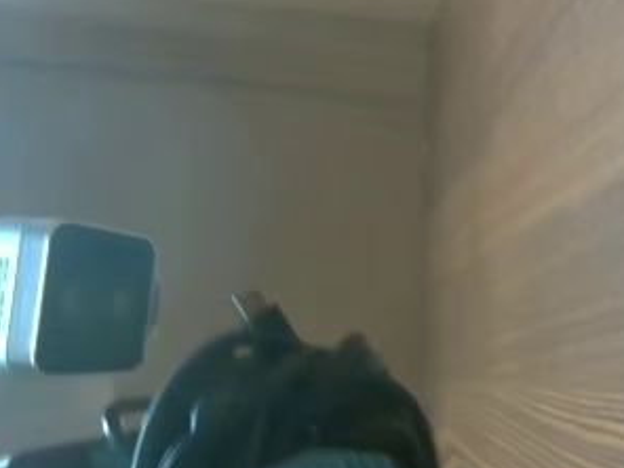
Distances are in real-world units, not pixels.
The segment joining the point at column 538, row 336 and the point at column 433, row 195 has a length of 41.9 cm.
Between the point at column 199, row 188 and the point at column 471, row 317, the one more in the foreground is the point at column 471, row 317.
The point at column 433, row 195 is at a depth of 87.1 cm.
Relative to the camera, the point at column 431, row 192 sits at a depth of 88.8 cm.
Between the point at column 494, row 7 and the point at column 538, row 336, the greater distance from the camera belongs to the point at column 494, row 7.
The range from the camera to the point at column 599, row 102 is 39.4 cm.
Taking depth into account, the point at column 494, row 7 and the point at column 199, row 188 are 45.7 cm apart.
